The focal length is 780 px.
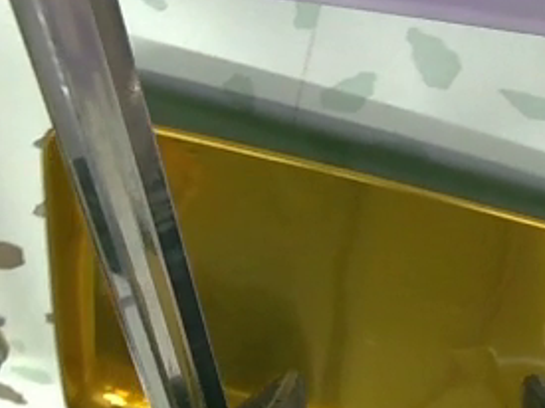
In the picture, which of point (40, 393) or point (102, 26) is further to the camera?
point (40, 393)

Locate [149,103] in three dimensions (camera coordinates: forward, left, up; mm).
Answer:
(185, 26, 22)

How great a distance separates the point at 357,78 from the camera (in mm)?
168

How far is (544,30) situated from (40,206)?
0.465 ft

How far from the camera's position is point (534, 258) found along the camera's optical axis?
0.655 feet

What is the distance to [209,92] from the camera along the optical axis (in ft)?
0.587

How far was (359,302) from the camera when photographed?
9.04 inches

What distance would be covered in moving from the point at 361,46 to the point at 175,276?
0.345ft

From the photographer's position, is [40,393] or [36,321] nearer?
[36,321]

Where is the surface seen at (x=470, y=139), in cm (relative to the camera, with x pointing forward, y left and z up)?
(17.4, -4.5, 1.5)

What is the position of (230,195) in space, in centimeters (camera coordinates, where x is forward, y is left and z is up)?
(20.2, 1.0, 0.2)

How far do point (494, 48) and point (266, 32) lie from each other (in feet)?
0.151

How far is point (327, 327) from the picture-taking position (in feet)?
0.798

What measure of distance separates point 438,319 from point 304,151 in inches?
2.99

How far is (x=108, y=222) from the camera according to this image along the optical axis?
0.064m

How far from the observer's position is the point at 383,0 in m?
0.140

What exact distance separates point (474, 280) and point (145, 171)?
0.532ft

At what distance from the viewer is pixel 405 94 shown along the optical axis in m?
0.168

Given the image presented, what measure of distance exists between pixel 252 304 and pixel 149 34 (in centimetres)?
9.5

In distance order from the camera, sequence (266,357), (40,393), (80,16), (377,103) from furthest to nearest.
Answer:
(40,393) → (266,357) → (377,103) → (80,16)

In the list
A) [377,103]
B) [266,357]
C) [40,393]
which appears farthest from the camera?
[40,393]

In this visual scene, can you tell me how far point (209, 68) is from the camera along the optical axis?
0.572ft
